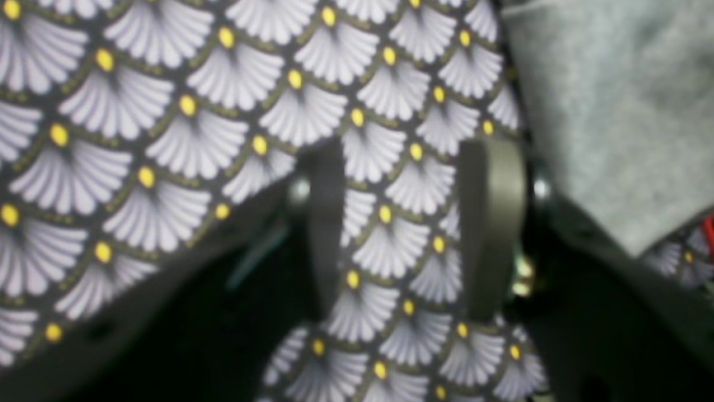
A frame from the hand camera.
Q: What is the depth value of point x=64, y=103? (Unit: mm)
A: That's 152 mm.
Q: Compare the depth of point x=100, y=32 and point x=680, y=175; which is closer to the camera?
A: Closer: point x=100, y=32
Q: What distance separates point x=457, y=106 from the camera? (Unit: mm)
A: I'd say 184 mm.
